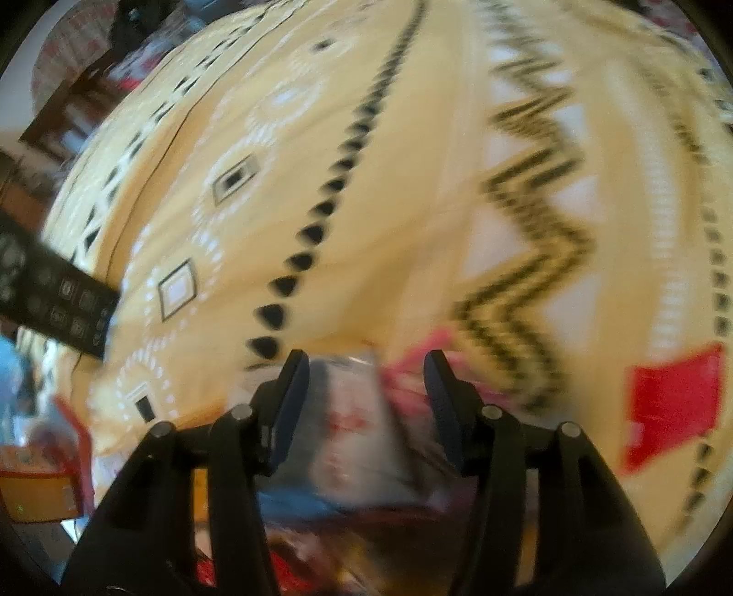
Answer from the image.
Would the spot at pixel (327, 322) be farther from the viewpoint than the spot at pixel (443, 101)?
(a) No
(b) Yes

a

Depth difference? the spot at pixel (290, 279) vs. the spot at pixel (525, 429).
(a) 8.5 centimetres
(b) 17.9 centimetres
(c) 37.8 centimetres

a

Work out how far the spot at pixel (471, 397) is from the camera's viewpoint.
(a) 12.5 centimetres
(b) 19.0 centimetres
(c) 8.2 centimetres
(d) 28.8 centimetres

c

